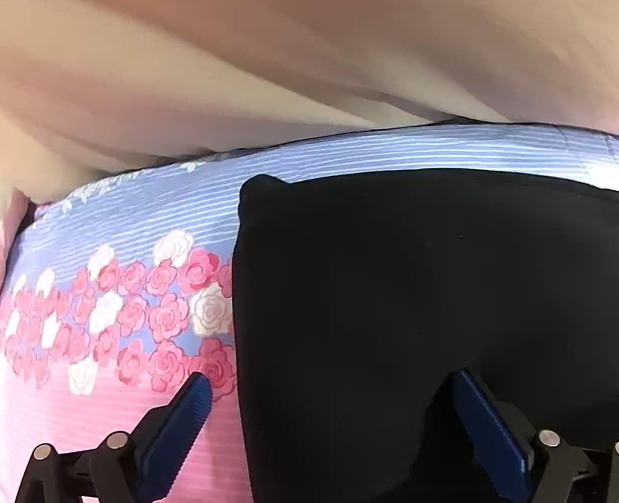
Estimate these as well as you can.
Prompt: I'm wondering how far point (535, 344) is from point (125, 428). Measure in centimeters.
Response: Roughly 24.1 cm in a straight line.

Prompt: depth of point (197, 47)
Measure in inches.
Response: Its depth is about 6.5 in.

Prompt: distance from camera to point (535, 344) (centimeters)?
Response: I'd say 11.8 cm.

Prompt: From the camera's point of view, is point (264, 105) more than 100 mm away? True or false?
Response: true

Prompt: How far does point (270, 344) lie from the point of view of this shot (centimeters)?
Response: 14.4 cm or so.

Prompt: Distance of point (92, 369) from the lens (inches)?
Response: I'd say 6.8 in.

